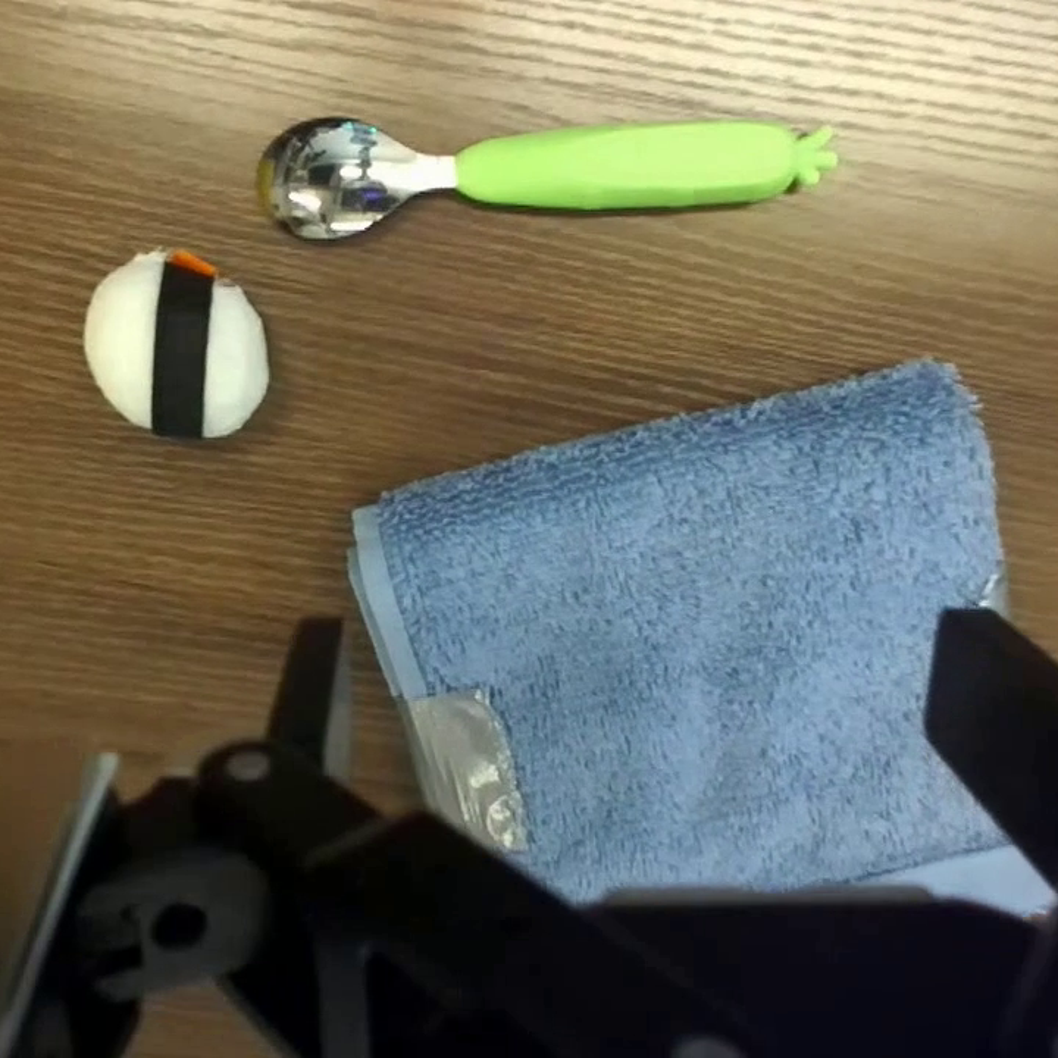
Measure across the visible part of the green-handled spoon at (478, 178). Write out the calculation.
Physical size: about 15.2 cm
Endpoints: (259, 178), (819, 178)
Size in the image = 819 - 259 = 560 px
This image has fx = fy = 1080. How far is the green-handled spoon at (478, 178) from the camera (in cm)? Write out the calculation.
Depth = focal length * physical size / size in the image = 1080 * 15.2 / 560 = 29.3 cm
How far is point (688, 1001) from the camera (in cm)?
7.3
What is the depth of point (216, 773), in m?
0.11
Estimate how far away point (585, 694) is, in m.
0.31
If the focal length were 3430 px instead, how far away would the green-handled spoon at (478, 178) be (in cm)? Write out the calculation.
Depth = focal length * physical size / size in the image = 3430 * 15.2 / 560 = 93.1 cm
